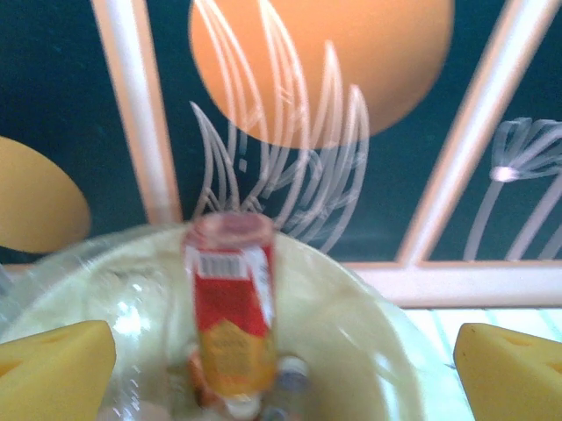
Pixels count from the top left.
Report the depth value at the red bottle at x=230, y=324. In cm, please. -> 25.4 cm
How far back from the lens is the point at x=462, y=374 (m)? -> 0.092 m
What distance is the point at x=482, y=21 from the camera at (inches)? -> 12.0 in
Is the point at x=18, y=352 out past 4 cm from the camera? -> yes
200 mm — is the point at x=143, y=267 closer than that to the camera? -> no
